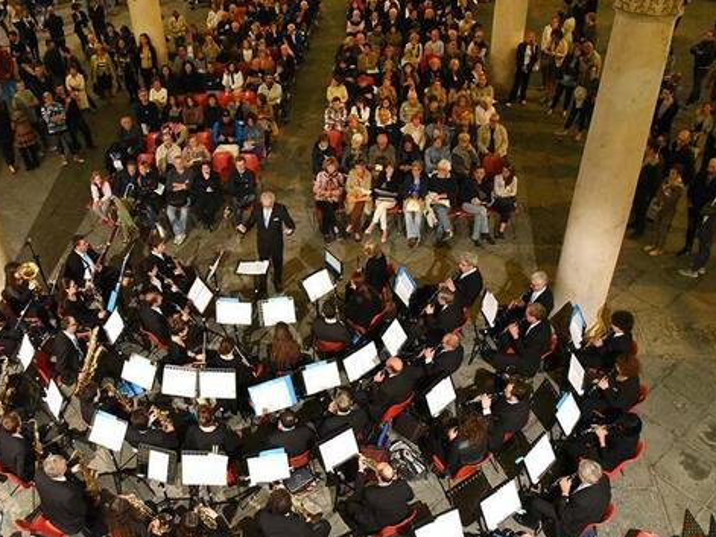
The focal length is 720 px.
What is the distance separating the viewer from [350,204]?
35.6ft

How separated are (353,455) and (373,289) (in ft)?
8.09

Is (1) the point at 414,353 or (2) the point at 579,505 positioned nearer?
(2) the point at 579,505

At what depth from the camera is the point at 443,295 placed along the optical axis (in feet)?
27.7

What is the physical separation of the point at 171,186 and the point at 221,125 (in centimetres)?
219

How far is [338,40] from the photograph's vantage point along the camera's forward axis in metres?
19.1

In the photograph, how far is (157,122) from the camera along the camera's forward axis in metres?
13.2

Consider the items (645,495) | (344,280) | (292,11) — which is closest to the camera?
(645,495)

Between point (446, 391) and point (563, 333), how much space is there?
103 inches

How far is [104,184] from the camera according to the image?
10809mm

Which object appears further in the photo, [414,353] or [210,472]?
[414,353]

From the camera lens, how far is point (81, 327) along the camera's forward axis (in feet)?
28.1

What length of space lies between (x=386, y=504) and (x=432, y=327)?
2747 mm

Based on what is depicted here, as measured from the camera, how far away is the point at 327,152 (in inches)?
449

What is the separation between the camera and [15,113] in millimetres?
12466

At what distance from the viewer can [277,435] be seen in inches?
270

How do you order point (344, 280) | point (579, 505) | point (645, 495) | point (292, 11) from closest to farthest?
point (579, 505) < point (645, 495) < point (344, 280) < point (292, 11)

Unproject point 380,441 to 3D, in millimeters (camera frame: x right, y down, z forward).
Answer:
(242, 1873, 7835)

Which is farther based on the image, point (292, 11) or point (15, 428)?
point (292, 11)

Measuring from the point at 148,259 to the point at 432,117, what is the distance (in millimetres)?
5869

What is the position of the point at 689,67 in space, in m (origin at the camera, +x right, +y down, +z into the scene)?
(7.49, -4.55, 16.87)

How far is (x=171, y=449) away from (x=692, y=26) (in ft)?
58.7

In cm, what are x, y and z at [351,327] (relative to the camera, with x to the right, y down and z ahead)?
(-8, 73, 885)
